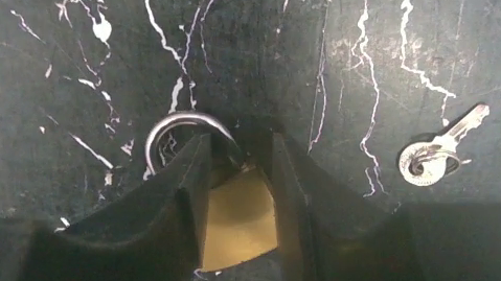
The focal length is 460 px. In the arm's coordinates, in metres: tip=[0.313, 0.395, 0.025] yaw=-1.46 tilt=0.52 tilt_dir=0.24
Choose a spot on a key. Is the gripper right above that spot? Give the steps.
Key: pixel (424, 158)
Going straight down, the gripper lands at: (224, 134)
Gap right in the image ≈ 0.066 m
Gap up in the image ≈ -0.008 m
Image right, in the arm's axes = (cos(yaw), sin(yaw)) = (cos(-1.46), sin(-1.46)) = (0.111, -0.994)
Image up, in the arm's axes = (-sin(yaw), cos(yaw)) = (0.994, 0.111)
Move = gap right × image right + gap up × image up = 0.066 × (0.111, -0.994) + (-0.008) × (0.994, 0.111) = (-0.001, -0.066) m
Goal = tip + move = (0.313, 0.395) + (-0.001, -0.066) = (0.312, 0.329) m
Length of the move = √((-0.001)² + (-0.066)²) = 0.066 m
Lined up (within 0.02 m)? 0.066 ≥ 0.02, so no
